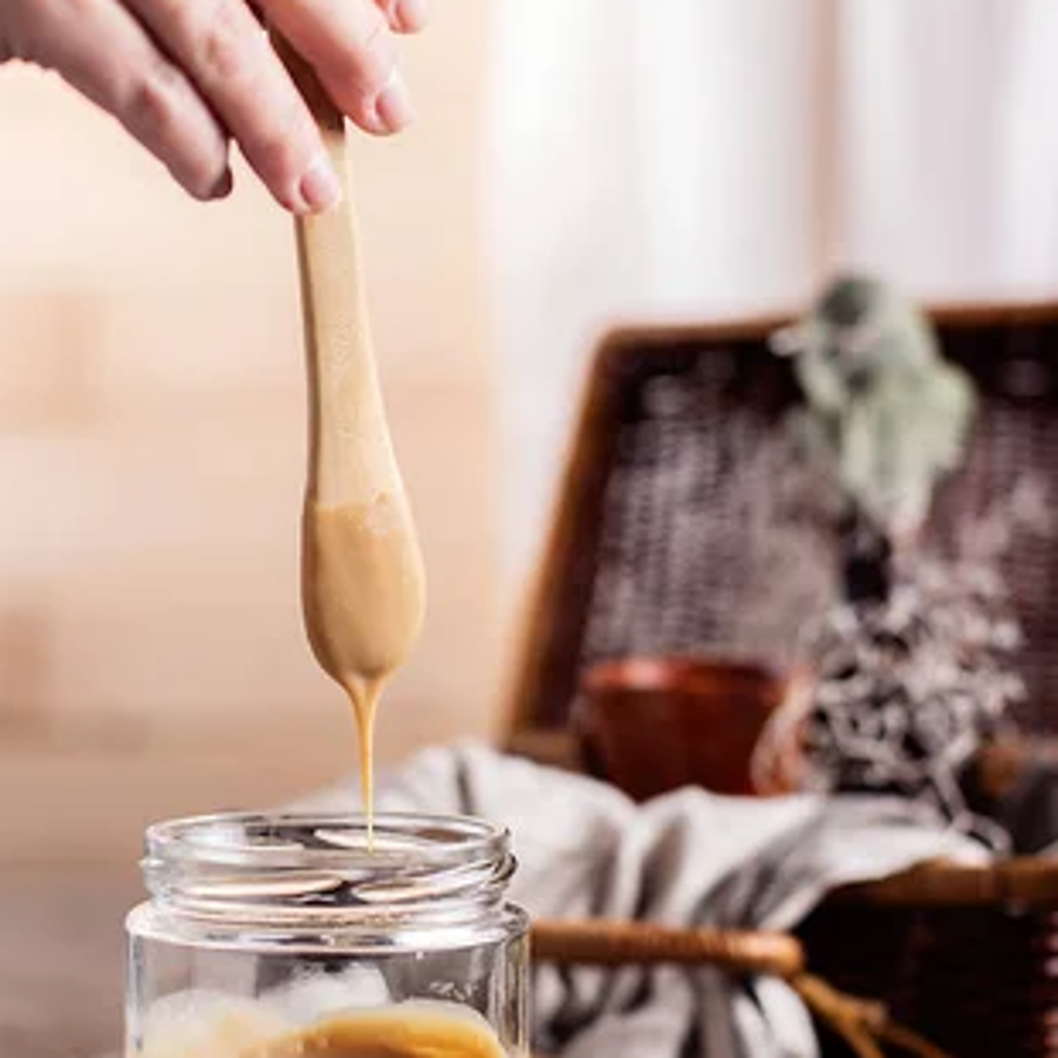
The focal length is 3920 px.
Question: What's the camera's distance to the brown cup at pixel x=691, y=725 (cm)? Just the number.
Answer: 115.7

